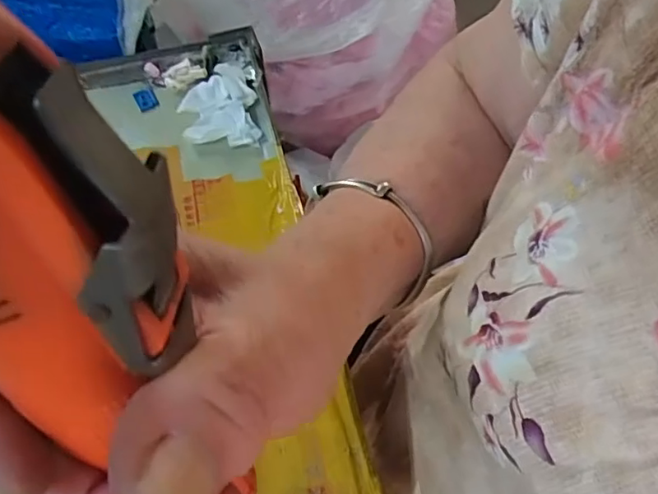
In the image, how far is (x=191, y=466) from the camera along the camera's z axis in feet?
0.297

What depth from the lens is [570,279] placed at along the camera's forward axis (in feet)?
0.518

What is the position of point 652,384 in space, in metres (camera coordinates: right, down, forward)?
(0.077, 0.033, 0.137)

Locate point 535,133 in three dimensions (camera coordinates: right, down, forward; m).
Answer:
(0.077, -0.042, 0.213)

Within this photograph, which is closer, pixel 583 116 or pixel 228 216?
pixel 583 116

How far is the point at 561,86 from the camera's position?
193mm

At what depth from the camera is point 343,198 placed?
0.236 m

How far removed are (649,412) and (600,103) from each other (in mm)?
88

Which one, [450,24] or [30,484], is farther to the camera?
[450,24]

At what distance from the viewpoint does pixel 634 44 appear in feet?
0.513

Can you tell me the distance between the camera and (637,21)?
0.156 m

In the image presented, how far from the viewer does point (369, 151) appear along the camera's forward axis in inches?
10.79

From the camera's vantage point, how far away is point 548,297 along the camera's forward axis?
0.534 ft

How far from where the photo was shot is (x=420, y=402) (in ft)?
0.860

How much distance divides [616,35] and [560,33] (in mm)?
43

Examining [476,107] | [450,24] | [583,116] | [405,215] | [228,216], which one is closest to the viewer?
[583,116]

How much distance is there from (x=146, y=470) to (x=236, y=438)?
1.8cm

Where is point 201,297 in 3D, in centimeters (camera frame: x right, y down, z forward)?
(-3.1, 1.2, 13.8)

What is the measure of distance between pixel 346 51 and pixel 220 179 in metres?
0.447

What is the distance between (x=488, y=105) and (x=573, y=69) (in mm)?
100

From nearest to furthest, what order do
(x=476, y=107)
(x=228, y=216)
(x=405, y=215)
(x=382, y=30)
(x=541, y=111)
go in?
(x=541, y=111) → (x=405, y=215) → (x=476, y=107) → (x=228, y=216) → (x=382, y=30)

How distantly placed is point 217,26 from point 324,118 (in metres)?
0.183

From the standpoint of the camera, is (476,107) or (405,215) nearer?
(405,215)
